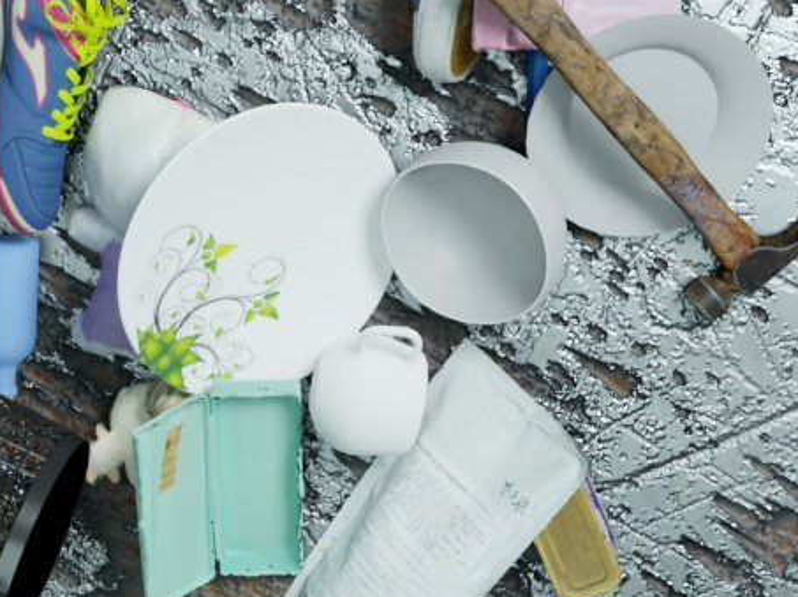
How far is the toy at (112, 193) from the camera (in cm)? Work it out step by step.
Opposite edges: (162, 96), (77, 344)
Real size ≈ 19.4 cm
Size in the image = √((162 - 77)² + (344 - 96)²) = 262 px
Focal length ≈ 1620 px
Distance = focal length × real size / size in the image = 1620 × 19.4 / 262 = 120.0 cm
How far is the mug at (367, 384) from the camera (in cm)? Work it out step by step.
Opposite edges: (367, 327), (367, 460)
Real size ≈ 9.7 cm
Size in the image = 460 - 327 = 133 px
Distance = focal length × real size / size in the image = 1620 × 9.7 / 133 = 118.2 cm
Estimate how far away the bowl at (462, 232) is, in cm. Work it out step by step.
Opposite edges: (380, 227), (567, 229)
Real size ≈ 13.3 cm
Size in the image = √((567 - 380)² + (229 - 227)²) = 187 px
Distance = focal length × real size / size in the image = 1620 × 13.3 / 187 = 115.2 cm
